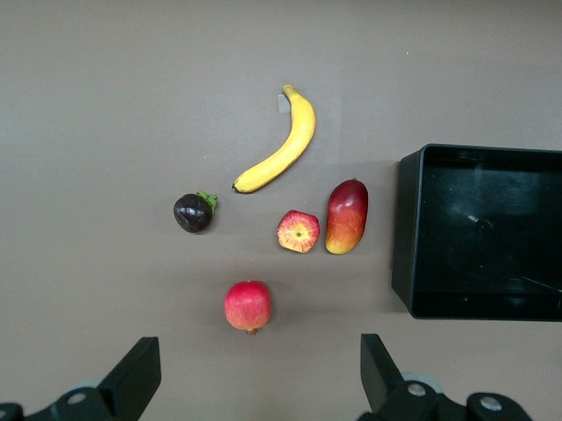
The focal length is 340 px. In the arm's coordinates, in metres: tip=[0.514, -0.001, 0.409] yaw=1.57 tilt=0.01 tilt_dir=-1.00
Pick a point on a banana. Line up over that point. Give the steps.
Banana: pixel (264, 171)
Going straight down, the gripper lands at: (279, 233)
Offset right in the picture ≈ -0.022 m
Offset up in the picture ≈ 0.095 m
Picture right, in the arm's axes = (cos(yaw), sin(yaw)) = (cos(1.57), sin(1.57)) = (0.001, 1.000)
Picture up, in the arm's axes = (-sin(yaw), cos(yaw)) = (-1.000, 0.001)
Move = offset right × picture right + offset up × picture up = -0.022 × (0.001, 1.000) + 0.095 × (-1.000, 0.001) = (-0.095, -0.022) m
New position = tip + move = (0.514, -0.001) + (-0.095, -0.022) = (0.419, -0.023) m
Distance to move = √((-0.095)² + (-0.022)²) = 0.098 m
Lined up already (within 0.02 m)? 0.098 ≥ 0.02, so no
